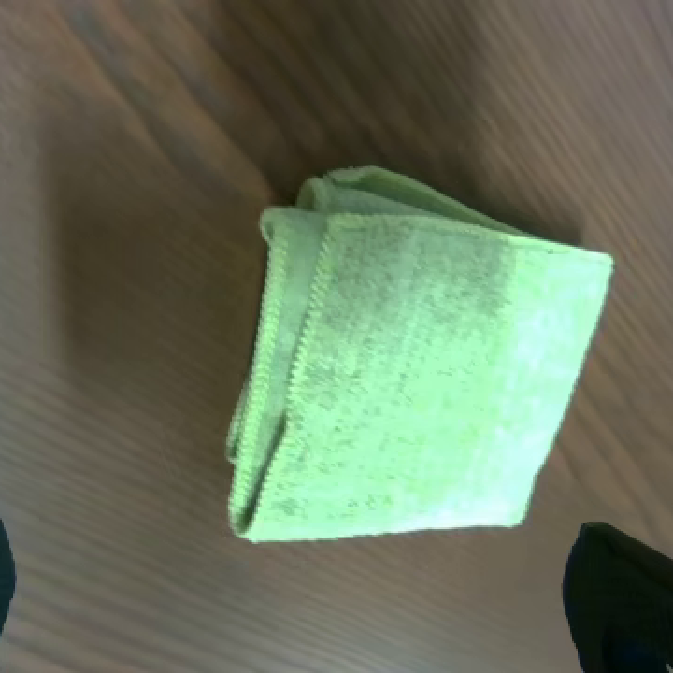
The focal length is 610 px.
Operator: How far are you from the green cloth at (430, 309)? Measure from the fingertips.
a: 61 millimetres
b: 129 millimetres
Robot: b
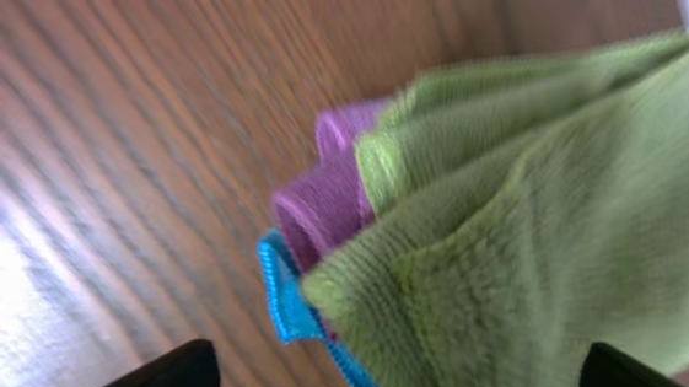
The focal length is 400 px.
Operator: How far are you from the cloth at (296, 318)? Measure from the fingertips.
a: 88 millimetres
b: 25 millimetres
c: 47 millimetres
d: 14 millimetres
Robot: a
